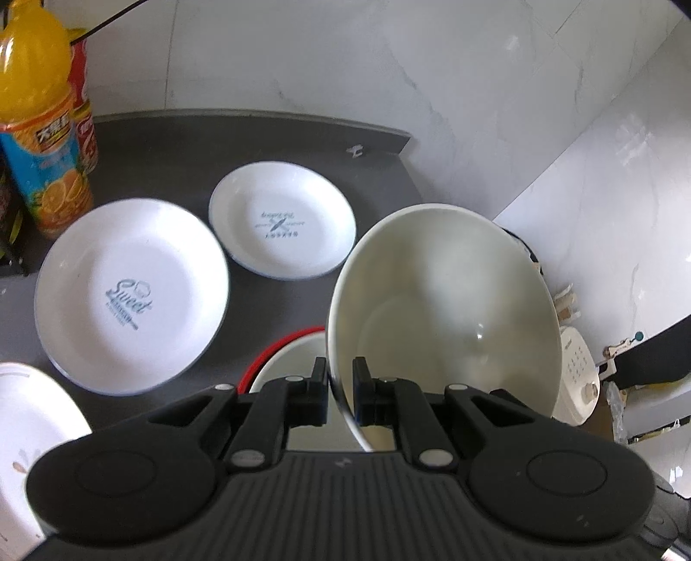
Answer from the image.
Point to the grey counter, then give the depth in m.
182,151, 0.384 m
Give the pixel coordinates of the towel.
The camera can't see the towel from here.
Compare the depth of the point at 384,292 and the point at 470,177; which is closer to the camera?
the point at 384,292
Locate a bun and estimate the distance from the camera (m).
I can't tell, because I don't see any bun.
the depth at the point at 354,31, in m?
0.332 m
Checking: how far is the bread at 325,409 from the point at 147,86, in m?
This photo doesn't show any bread.
